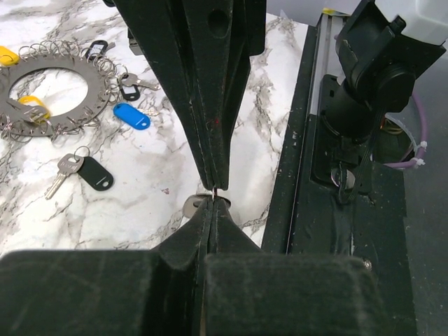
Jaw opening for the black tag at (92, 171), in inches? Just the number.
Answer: 0.9
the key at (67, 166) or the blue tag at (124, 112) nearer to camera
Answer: key
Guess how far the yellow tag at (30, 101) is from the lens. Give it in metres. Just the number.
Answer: 0.317
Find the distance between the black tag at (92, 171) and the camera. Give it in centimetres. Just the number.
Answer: 27.9
